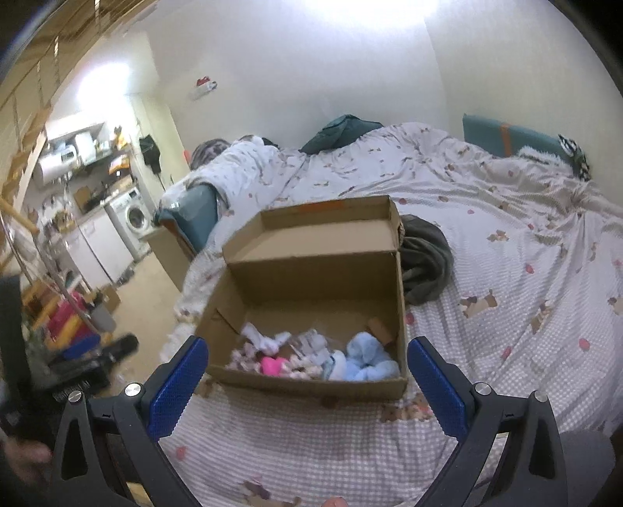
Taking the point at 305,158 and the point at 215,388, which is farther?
the point at 305,158

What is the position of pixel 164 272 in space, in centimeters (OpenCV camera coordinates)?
(-136.5, 1.7, 195.5)

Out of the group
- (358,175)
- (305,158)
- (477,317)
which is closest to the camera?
(477,317)

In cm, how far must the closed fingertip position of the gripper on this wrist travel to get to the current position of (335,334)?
24.9

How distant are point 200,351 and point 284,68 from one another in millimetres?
1858

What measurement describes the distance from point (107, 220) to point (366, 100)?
9.262 feet

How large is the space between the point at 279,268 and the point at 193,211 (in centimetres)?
46.4

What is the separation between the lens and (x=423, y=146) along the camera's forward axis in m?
1.116

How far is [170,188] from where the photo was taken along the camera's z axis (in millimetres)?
879

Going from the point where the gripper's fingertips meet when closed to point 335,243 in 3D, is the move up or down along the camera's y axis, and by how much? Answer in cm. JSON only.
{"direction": "up", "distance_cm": 7.9}

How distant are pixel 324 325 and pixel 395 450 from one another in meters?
0.229

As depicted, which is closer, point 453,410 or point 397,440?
point 453,410

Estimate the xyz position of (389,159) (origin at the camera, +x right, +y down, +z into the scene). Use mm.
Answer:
(402, -559, 1068)

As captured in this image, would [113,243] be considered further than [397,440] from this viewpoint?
Yes

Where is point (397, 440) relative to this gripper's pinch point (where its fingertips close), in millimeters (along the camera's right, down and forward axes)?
(98, 153, 77)

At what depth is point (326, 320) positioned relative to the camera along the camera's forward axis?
15.42 inches

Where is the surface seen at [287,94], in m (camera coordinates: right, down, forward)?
(-0.159, -1.241, 1.356)

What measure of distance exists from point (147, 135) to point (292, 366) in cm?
375.5

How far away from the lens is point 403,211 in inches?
24.84

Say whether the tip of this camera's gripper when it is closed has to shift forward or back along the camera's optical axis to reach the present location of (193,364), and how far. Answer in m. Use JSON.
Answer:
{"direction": "back", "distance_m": 0.037}

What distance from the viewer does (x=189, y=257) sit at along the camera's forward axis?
707 millimetres

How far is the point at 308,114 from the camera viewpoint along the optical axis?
4.709 ft

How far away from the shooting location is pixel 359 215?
1.578ft

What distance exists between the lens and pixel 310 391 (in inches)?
10.32

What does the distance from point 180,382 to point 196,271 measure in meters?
0.616

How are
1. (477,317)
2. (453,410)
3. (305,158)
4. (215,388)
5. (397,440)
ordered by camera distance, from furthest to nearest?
(305,158)
(215,388)
(477,317)
(397,440)
(453,410)

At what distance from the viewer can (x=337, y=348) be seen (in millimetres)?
347
